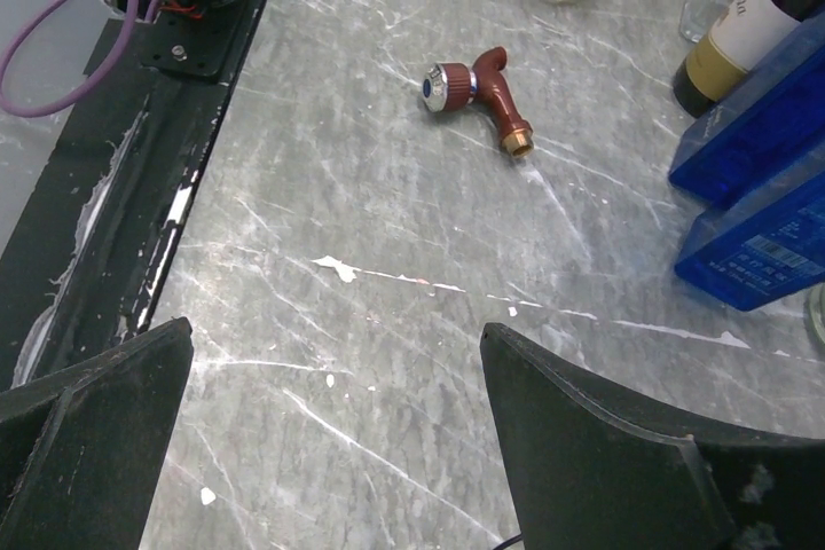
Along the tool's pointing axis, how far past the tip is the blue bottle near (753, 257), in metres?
0.127

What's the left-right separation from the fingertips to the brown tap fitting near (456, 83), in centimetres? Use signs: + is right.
+8.8

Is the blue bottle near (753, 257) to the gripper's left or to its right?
right

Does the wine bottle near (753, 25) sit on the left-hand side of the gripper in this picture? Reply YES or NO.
NO

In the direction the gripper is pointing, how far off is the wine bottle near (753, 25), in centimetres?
29.1

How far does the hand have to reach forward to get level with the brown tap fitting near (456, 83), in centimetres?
29.1

